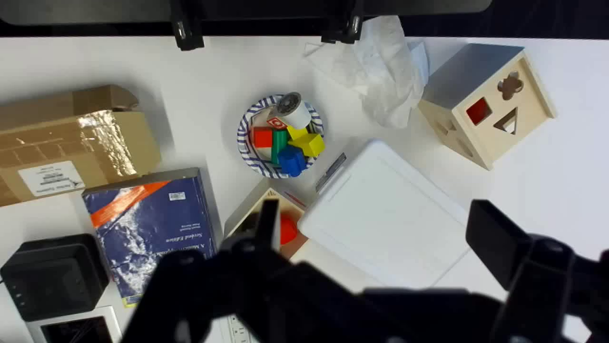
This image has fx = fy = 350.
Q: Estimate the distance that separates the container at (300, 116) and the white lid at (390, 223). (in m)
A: 0.248 m
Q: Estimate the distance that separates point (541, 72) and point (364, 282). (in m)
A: 0.577 m
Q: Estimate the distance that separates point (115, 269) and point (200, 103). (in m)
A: 0.336 m
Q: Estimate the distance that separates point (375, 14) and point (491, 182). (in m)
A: 0.509 m
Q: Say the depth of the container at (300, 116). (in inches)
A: 22.4 in
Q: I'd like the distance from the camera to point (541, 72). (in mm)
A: 691 mm
